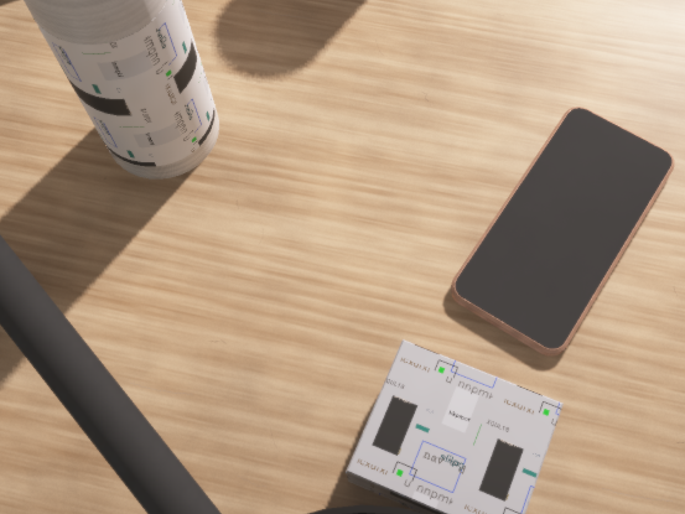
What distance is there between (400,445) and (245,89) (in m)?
0.24

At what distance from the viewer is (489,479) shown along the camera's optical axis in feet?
1.36

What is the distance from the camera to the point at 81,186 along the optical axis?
1.701 ft

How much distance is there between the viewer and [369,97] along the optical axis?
53.4 cm

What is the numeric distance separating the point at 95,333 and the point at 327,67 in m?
0.21

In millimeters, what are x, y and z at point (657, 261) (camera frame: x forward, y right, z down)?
(484, 173, 3)

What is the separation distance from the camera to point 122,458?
351 millimetres

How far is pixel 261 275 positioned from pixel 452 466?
0.15m

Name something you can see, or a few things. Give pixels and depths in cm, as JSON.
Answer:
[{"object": "box", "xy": [455, 444], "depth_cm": 42.1}, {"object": "phone", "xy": [562, 230], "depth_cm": 48.5}]

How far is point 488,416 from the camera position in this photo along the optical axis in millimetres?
425

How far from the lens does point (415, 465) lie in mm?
418

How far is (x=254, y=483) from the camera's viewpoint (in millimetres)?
447

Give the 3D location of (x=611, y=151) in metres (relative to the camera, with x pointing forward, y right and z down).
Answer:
(0.503, 0.154, -0.060)

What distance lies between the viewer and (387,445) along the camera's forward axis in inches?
16.63

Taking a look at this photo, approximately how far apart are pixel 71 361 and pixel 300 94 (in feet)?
0.79
